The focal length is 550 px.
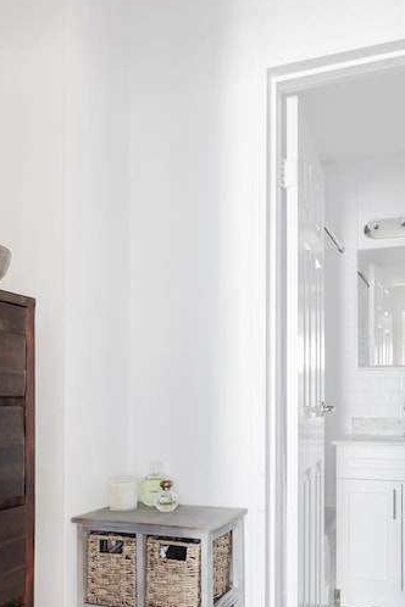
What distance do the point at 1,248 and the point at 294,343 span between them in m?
1.00

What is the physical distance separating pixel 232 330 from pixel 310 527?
91 cm

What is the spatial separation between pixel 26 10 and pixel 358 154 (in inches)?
85.1

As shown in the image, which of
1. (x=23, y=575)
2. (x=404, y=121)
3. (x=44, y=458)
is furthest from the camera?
(x=404, y=121)

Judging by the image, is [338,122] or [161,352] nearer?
[161,352]

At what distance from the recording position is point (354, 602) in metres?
2.75

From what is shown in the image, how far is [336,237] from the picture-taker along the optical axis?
3.55 metres

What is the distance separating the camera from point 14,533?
1.28 metres

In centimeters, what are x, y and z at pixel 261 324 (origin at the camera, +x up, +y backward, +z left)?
(-7, -180, -20)

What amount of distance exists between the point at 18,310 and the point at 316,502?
58.6 inches

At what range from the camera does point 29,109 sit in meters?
1.93

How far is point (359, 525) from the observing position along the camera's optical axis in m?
2.81

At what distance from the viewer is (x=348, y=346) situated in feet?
11.5

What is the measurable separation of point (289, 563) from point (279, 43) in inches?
69.0

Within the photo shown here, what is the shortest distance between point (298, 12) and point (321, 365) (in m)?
1.31

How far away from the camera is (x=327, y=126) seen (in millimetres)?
3238

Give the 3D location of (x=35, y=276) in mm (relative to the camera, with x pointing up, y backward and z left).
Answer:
(68, -1805, 496)

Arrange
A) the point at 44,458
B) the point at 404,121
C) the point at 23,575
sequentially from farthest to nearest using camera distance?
1. the point at 404,121
2. the point at 44,458
3. the point at 23,575

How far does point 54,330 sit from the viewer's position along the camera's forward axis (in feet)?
5.73

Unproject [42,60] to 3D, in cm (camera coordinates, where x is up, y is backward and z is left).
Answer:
(72, -193, 47)

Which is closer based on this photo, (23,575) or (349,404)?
(23,575)

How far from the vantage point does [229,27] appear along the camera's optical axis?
2028 millimetres
